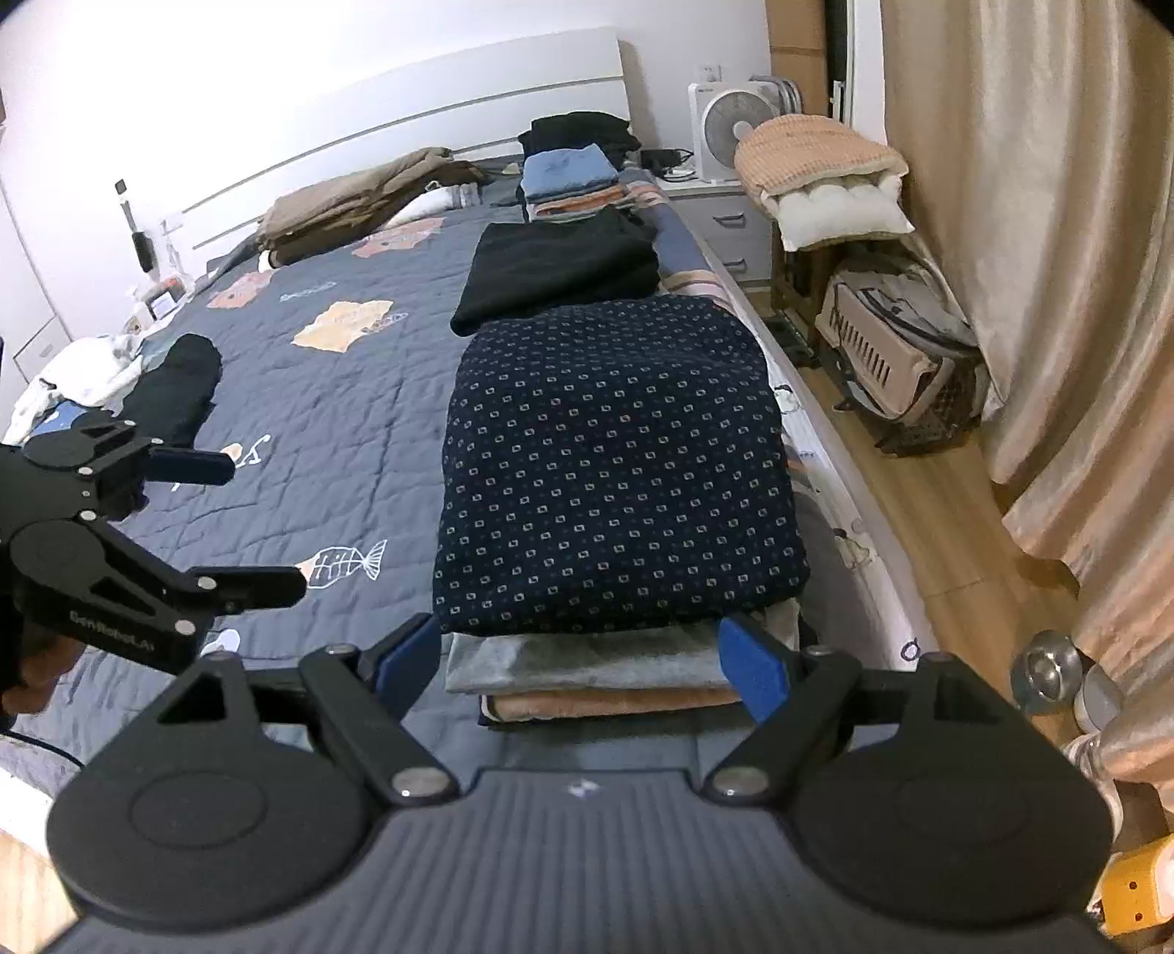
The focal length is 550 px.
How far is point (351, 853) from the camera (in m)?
0.042
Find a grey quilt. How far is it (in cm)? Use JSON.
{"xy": [340, 349], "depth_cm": 79.6}
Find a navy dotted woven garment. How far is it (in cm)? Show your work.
Location: (617, 488)
Edges: (445, 483), (782, 448)
Size in the image = √((782 - 445)² + (483 - 448)²) = 339 px
True size ≈ 19.3 cm
Depth = focal length · true size / size in the image = 550 · 19.3 / 339 = 31.3 cm
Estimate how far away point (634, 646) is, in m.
0.320
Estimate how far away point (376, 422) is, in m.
0.623
